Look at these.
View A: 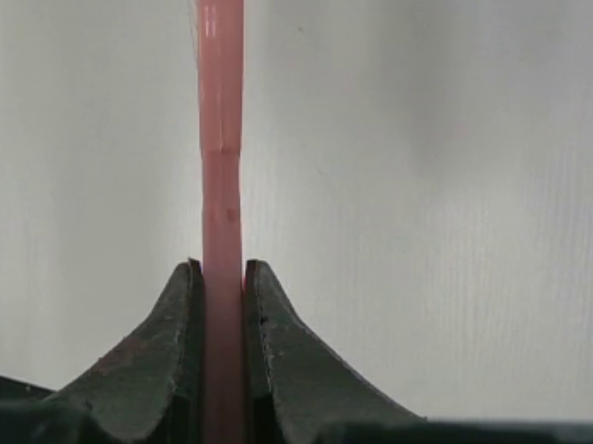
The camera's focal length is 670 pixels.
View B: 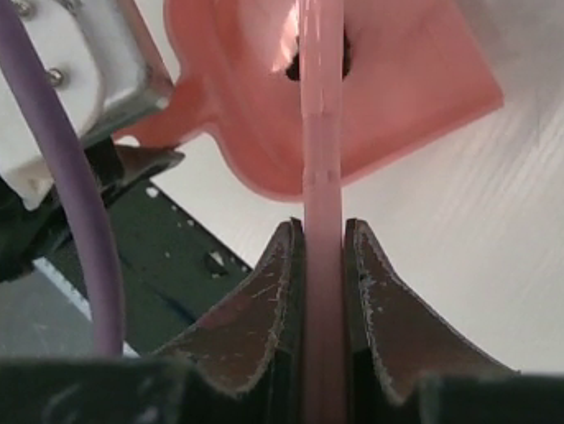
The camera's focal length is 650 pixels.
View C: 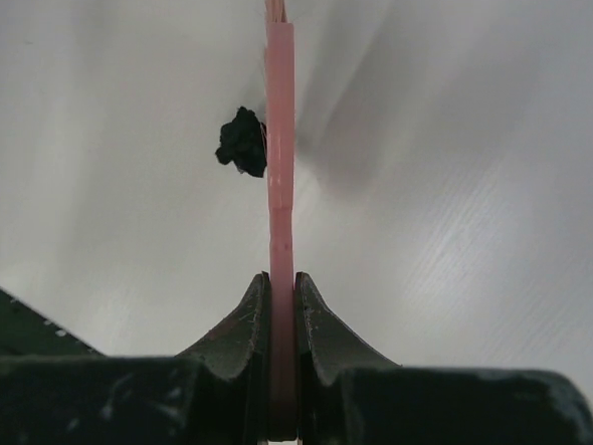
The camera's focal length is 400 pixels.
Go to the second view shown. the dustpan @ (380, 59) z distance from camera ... 32.2 cm
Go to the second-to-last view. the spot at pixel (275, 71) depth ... 32.9 cm
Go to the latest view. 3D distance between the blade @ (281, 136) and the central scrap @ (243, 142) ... 15.8 cm
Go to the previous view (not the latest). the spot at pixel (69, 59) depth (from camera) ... 16.1 cm
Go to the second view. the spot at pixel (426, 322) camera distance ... 9.2 cm
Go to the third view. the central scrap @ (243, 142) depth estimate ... 29.1 cm
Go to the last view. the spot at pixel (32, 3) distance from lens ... 32.4 cm
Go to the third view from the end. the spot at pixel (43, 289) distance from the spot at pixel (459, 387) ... 31.5 cm
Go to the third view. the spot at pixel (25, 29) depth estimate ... 33.1 cm
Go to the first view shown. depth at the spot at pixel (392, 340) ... 40.0 cm
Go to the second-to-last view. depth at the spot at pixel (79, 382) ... 3.6 cm
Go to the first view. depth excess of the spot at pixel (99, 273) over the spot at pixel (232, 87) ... 34.5 cm
